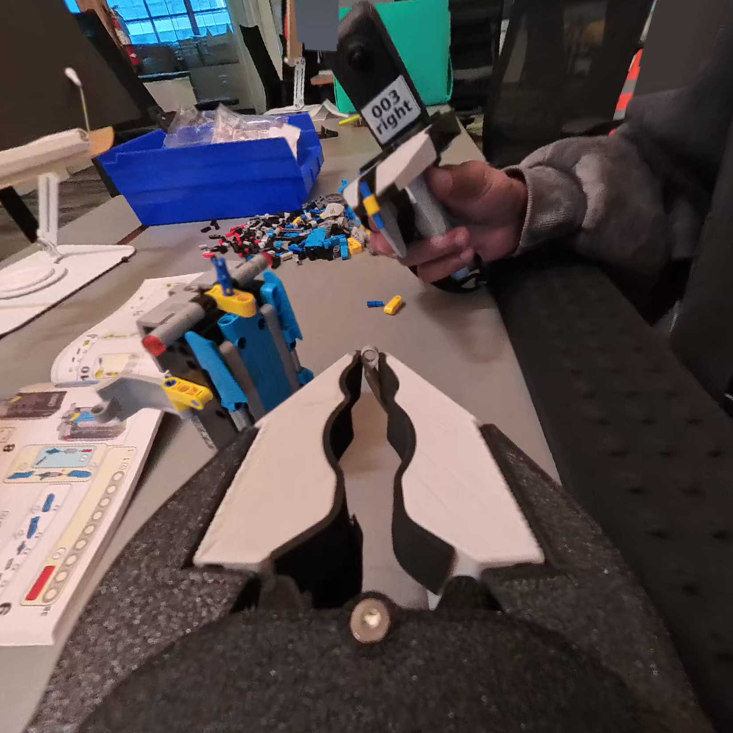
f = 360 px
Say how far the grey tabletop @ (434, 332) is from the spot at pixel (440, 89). approx. 136.1cm
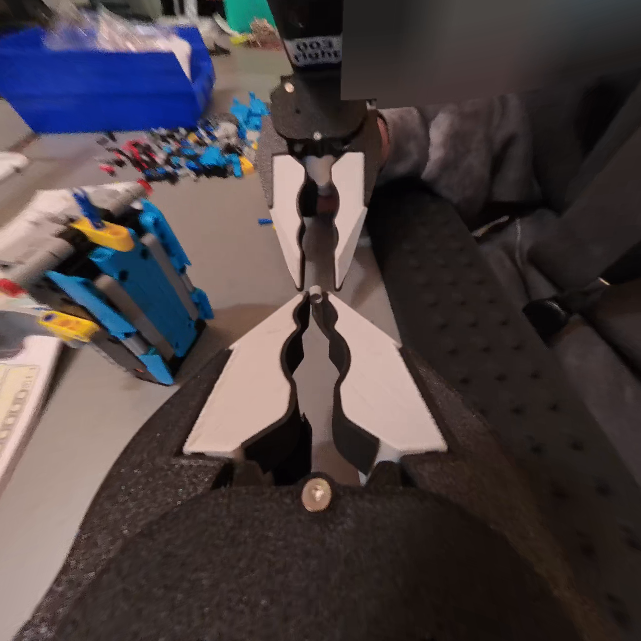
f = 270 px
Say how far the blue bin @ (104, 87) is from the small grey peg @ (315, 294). approx. 53.9cm
